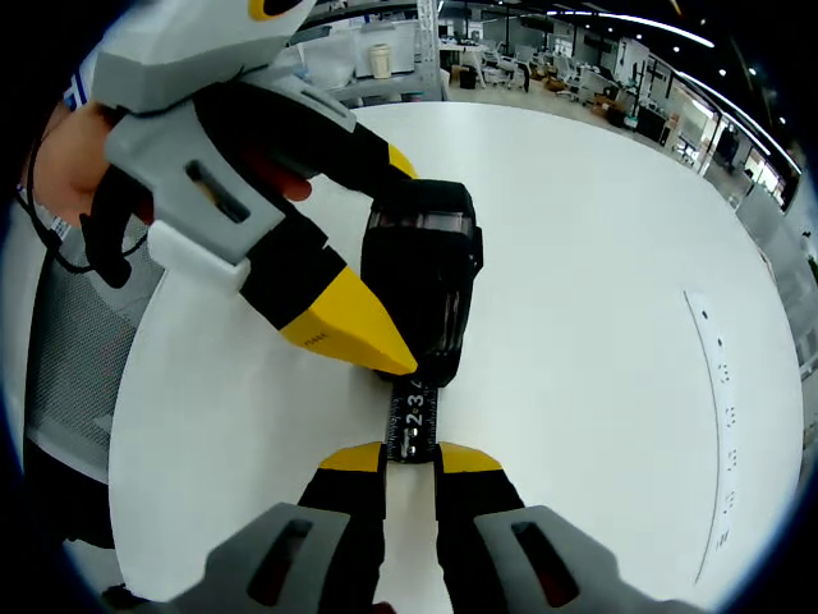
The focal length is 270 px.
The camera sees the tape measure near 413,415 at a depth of 0.119 m.
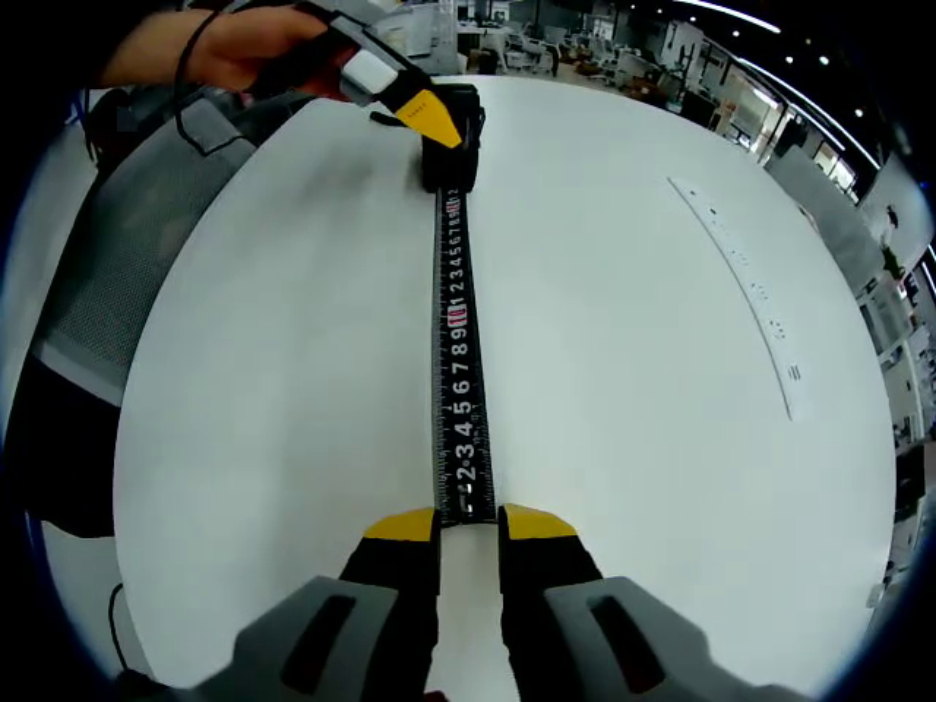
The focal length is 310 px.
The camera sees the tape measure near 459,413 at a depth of 0.133 m.
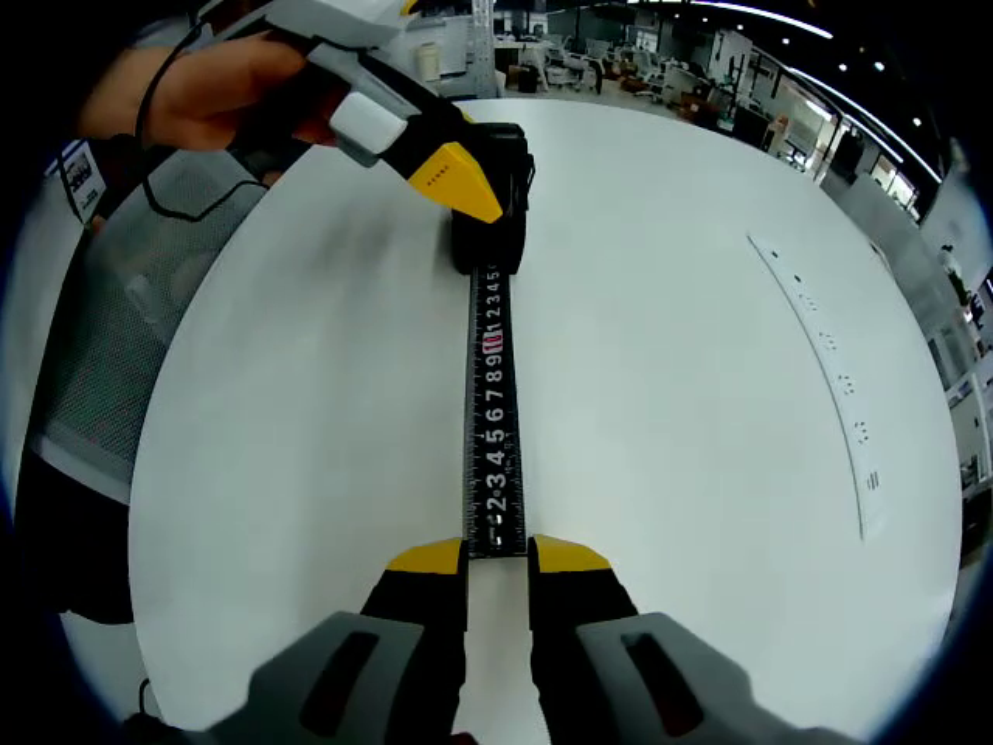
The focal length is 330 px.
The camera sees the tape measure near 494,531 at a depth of 0.116 m.
